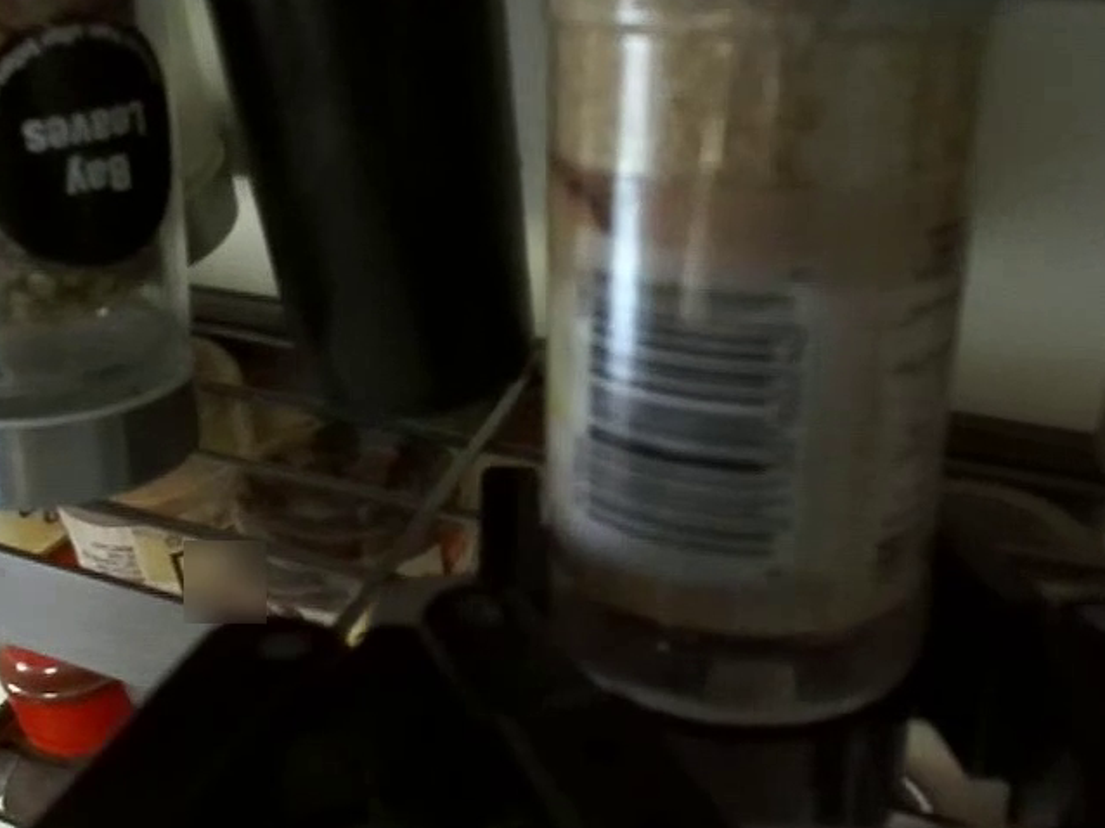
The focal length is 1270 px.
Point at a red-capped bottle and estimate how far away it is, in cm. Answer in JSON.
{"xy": [63, 692], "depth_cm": 31.8}
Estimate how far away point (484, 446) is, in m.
0.234
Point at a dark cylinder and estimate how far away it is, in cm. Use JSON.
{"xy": [394, 208], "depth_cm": 17.1}
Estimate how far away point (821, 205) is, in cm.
11.1
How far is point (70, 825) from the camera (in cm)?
9.4
